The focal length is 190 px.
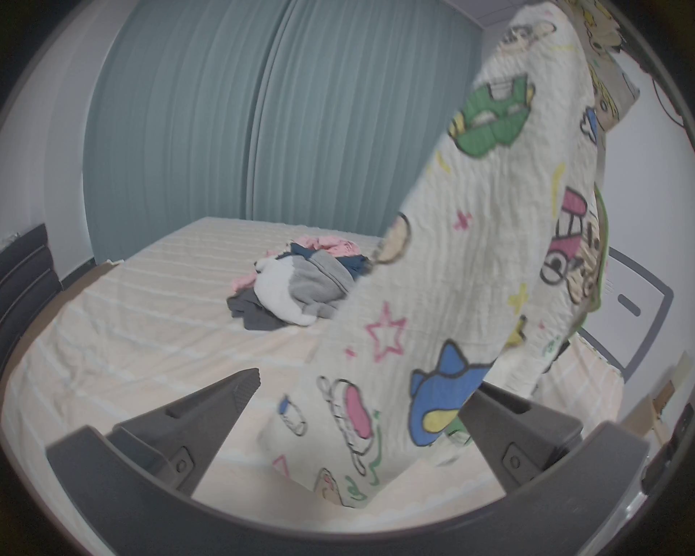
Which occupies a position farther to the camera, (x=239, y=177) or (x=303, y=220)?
(x=303, y=220)

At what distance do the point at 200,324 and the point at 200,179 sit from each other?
123.5cm

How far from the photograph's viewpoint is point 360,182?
1285 millimetres

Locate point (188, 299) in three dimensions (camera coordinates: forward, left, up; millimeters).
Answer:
(355, 366, -51)

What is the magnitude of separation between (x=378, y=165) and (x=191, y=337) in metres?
1.45

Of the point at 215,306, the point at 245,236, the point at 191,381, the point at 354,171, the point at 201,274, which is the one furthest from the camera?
the point at 354,171

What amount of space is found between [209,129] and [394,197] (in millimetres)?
1428

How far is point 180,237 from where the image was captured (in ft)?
2.16

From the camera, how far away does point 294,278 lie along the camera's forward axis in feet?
1.23

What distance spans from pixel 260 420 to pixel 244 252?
57.7 centimetres

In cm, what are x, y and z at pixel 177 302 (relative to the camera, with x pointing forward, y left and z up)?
(33.4, 38.3, -5.7)

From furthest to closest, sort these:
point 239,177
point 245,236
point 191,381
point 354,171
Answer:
1. point 354,171
2. point 239,177
3. point 245,236
4. point 191,381

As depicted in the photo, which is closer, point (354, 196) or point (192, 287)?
point (192, 287)

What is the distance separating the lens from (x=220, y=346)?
27.6 cm

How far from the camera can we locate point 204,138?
857 mm

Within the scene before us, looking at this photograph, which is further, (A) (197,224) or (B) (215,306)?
(A) (197,224)

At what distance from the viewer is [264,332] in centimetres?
33.2

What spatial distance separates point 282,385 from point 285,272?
8.59 inches

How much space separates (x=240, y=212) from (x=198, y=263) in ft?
2.65

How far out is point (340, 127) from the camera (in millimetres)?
1061

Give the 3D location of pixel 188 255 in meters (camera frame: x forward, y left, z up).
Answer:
(0.532, 0.552, 0.076)

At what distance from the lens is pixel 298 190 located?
120.9 cm

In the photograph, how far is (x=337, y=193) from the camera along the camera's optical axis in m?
1.29
